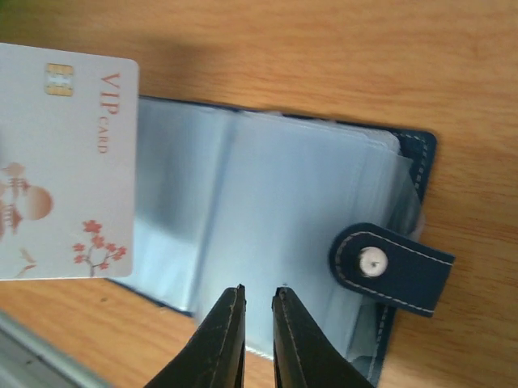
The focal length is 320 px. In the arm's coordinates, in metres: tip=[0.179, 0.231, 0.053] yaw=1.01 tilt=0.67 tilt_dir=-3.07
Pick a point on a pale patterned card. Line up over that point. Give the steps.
Pale patterned card: pixel (69, 103)
Going straight down, the gripper lands at: (295, 283)
Offset right in the image ≈ -0.069 m
Offset up in the image ≈ 0.068 m
Image right, in the arm's axes = (cos(yaw), sin(yaw)) = (cos(1.01), sin(1.01)) = (0.532, 0.847)
Image up, in the arm's axes = (-sin(yaw), cos(yaw)) = (-0.847, 0.532)
Move = offset right × image right + offset up × image up = -0.069 × (0.532, 0.847) + 0.068 × (-0.847, 0.532) = (-0.094, -0.022) m
Goal = tip + move = (0.179, 0.231) + (-0.094, -0.022) = (0.085, 0.209) m
Length of the move = √((-0.094)² + (-0.022)²) = 0.097 m
Lined up before the move (within 0.02 m)? 0.097 ≥ 0.02, so no
